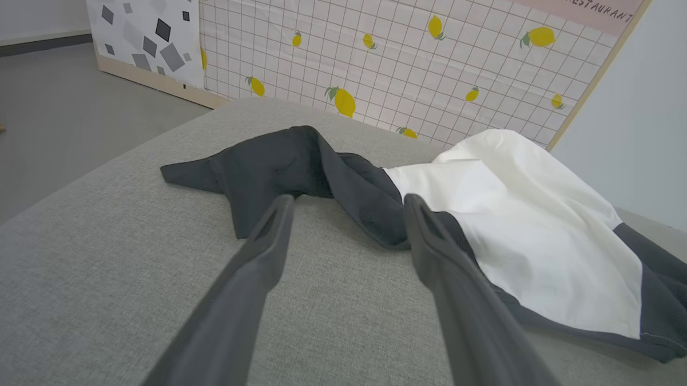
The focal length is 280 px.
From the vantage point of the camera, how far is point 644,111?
0.797 meters

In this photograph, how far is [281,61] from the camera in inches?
37.07

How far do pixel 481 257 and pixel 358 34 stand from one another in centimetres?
81.3

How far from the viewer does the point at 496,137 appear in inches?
14.87

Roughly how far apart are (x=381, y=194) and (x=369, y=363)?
13.3 centimetres

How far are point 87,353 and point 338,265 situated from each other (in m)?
0.167

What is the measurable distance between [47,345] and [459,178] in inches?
13.77

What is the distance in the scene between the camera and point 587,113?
0.833 metres

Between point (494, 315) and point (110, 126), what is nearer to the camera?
point (494, 315)

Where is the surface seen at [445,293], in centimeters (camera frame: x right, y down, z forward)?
(2.6, 2.5, 7.1)

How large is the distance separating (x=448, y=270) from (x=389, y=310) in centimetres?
15.0

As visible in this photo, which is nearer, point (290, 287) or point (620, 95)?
point (290, 287)

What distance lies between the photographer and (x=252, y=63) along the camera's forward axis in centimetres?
97.0

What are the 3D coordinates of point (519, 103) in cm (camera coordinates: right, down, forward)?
(53.7, -27.5, 83.9)

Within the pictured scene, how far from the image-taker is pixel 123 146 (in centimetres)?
84.1

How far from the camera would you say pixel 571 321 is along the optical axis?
0.231 meters

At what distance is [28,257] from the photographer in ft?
0.626

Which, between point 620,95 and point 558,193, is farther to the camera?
point 620,95

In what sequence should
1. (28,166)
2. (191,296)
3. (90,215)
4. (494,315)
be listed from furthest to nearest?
(28,166) > (90,215) > (191,296) > (494,315)

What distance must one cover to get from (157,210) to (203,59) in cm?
98.8

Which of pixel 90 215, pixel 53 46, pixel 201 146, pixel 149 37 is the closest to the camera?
pixel 90 215

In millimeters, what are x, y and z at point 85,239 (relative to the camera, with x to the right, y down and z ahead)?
(-200, 36, 208)

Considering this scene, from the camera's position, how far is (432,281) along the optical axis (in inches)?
3.09
